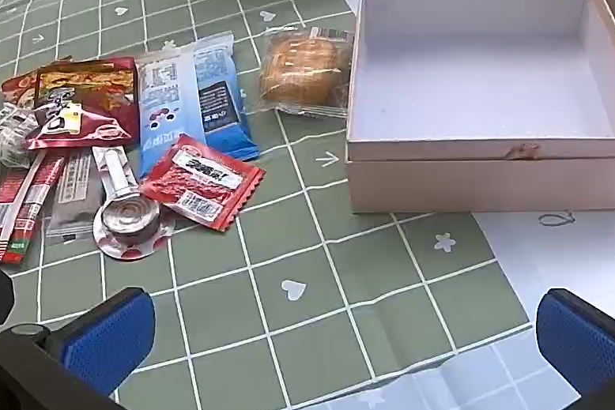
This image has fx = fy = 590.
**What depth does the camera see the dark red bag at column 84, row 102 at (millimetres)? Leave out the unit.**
475

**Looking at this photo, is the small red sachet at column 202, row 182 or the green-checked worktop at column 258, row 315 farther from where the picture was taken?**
small red sachet

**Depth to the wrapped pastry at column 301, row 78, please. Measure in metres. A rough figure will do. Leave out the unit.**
0.45

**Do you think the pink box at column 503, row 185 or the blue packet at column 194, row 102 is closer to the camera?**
pink box

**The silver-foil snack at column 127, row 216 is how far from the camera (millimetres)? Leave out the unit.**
393

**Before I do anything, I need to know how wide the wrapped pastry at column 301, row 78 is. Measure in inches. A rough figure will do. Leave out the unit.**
3

